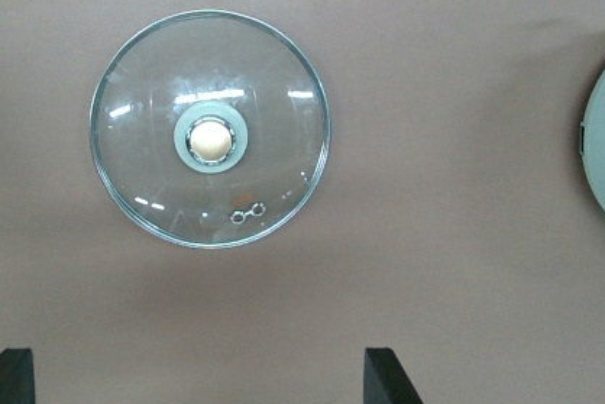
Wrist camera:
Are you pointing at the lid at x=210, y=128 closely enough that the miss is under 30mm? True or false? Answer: false
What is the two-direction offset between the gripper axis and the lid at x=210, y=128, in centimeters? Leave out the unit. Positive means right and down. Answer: [-1.3, -5.2]
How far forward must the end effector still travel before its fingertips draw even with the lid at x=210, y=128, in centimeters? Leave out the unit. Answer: 34.3
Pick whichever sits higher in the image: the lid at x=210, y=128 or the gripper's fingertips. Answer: the lid at x=210, y=128
